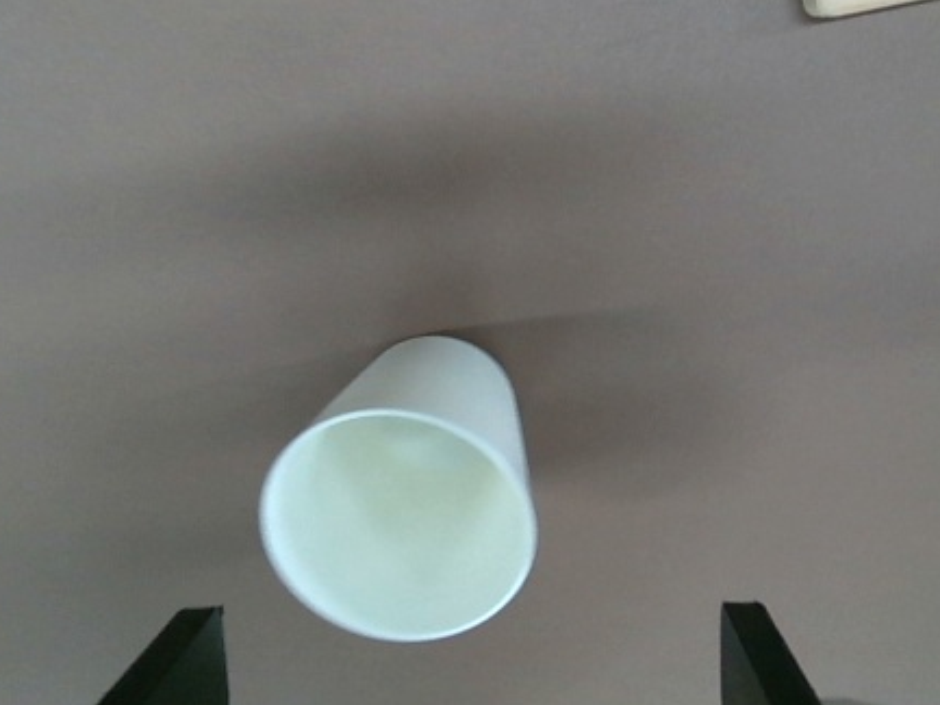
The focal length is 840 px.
Q1. Distance, please: fingertips to the cup. Measure in cm.
A1. 10.7

